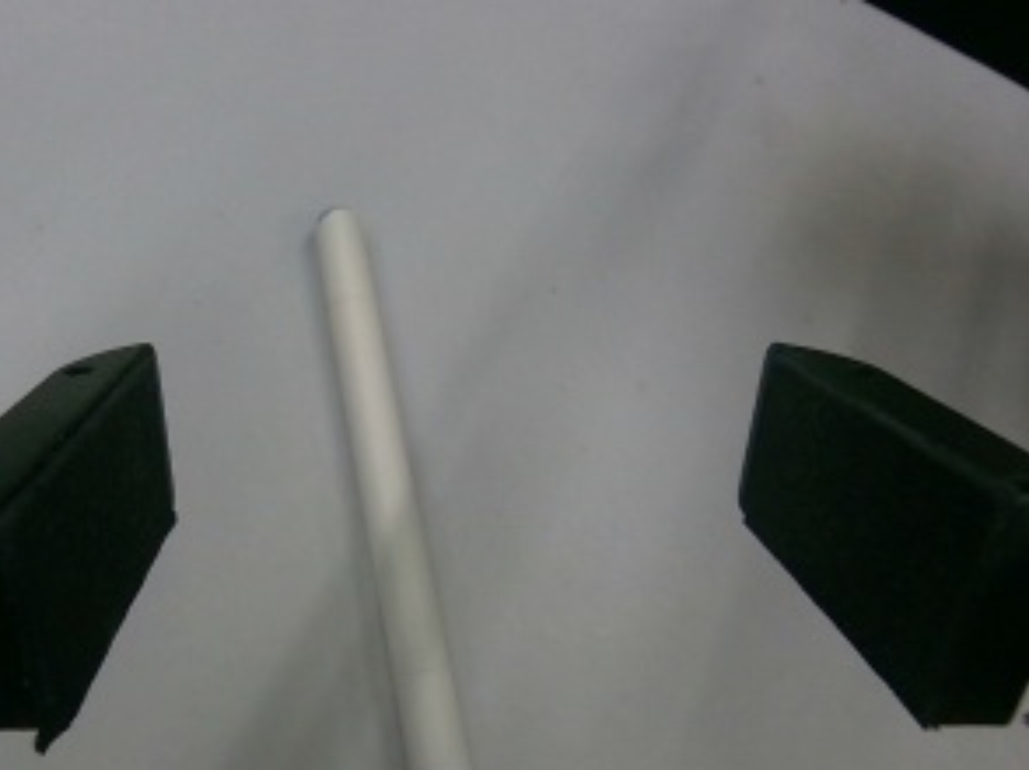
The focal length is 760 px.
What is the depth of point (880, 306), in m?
0.228
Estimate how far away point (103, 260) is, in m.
0.206
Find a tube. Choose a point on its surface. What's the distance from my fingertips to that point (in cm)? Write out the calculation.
Where the fingertips would meet: at (470, 433), depth ~ 11.2 cm
Tube: at (390, 509), depth ~ 18.5 cm
Forward = object depth - fingertip depth = 18.5 - 11.2 = 7.3 cm
Right of the fingertips ~ -1.3 cm
Down from the fingertips ~ 2.0 cm
Total distance = sqrt(forward**2 + right**2 + down**2) = sqrt(7.3**2 + (-1.3)**2 + 2.0**2) = 7.7 cm
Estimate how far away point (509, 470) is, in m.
0.196
